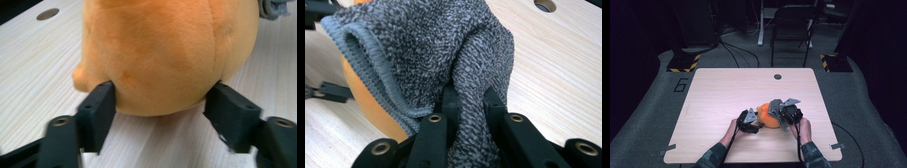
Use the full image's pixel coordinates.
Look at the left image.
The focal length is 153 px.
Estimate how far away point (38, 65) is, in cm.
21.8
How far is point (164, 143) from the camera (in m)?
0.126
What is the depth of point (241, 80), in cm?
15.1
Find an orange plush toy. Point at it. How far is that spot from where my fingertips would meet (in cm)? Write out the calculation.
Where the fingertips would meet: at (161, 94), depth: about 11.4 cm
Orange plush toy: at (157, 52), depth: about 7.4 cm
Ahead = object depth - fingertip depth = 7.4 - 11.4 = -4.0 cm
Right of the fingertips: about -0.5 cm
Down from the fingertips: about -2.3 cm
Distance = sqrt(ahead^2 + right^2 + down^2) = sqrt((-4.0)^2 + (-0.5)^2 + (-2.3)^2) = 4.6 cm
